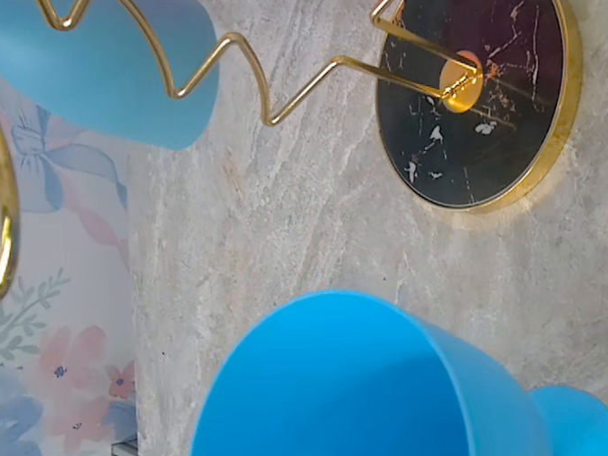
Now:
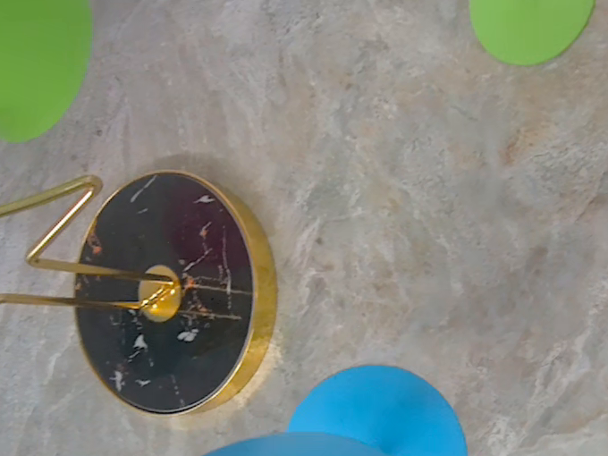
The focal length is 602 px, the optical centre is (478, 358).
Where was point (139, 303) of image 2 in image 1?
[440, 91]
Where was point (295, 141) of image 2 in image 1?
out of view
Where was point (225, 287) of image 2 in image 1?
[531, 76]
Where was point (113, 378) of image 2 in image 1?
[406, 169]
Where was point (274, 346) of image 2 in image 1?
[569, 147]
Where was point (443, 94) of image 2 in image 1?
out of view
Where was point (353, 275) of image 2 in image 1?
out of view
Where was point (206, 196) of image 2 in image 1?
out of view
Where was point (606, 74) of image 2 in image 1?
out of view
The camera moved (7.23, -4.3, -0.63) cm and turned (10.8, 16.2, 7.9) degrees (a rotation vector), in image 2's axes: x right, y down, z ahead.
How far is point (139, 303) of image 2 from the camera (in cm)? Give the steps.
Match in image 1: (440, 91)
Lens distortion: small, but non-square pixels can throw off triangulation
Depth ≈ 40.3 cm
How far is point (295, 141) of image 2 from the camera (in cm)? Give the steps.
Match in image 1: out of view, so can't triangulate
Depth ≈ 39.7 cm
